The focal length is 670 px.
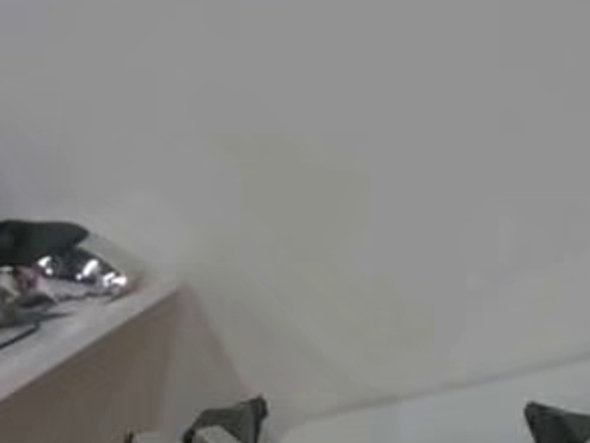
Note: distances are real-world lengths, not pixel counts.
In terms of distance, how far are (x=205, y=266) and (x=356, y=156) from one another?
219 millimetres

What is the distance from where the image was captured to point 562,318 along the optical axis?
0.690m

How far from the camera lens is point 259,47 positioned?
738 millimetres

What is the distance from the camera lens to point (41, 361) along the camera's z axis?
0.542 meters

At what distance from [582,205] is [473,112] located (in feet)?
0.494

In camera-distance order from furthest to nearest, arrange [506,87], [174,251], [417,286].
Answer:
[174,251]
[417,286]
[506,87]

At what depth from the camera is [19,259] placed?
74.8 centimetres

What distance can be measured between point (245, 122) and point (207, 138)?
4.9 cm

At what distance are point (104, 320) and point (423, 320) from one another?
1.095ft

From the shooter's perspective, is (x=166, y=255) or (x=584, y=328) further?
(x=166, y=255)

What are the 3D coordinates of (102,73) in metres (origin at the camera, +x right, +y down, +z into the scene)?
(-0.216, -0.166, 0.790)

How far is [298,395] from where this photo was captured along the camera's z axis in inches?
30.79

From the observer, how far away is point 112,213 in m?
0.809

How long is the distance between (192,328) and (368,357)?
0.212 m

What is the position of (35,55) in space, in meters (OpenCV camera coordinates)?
(-0.295, -0.189, 0.809)

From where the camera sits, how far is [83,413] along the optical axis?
0.854 metres

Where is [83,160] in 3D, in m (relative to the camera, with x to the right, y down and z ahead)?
(-0.242, -0.069, 0.810)

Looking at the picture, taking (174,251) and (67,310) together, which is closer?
(67,310)

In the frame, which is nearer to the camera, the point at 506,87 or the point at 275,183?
the point at 506,87

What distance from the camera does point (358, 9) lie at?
2.312ft

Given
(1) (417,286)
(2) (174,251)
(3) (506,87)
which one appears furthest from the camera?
(2) (174,251)

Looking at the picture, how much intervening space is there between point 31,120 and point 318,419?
484 mm

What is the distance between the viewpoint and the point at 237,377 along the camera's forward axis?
0.798 m
